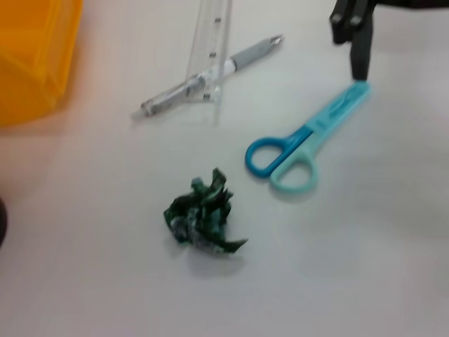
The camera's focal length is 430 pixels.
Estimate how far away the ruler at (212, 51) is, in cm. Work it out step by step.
Physical size ≈ 2.9 cm
Edges: (192, 48), (225, 53)
Apparent size = √((225 − 192)² + (53 − 48)²) = 33 px
Depth = focal length × physical size / apparent size = 430 × 2.9 / 33 = 37.8 cm
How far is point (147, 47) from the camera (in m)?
0.37
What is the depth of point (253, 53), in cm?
35.2
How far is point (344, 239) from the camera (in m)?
0.27
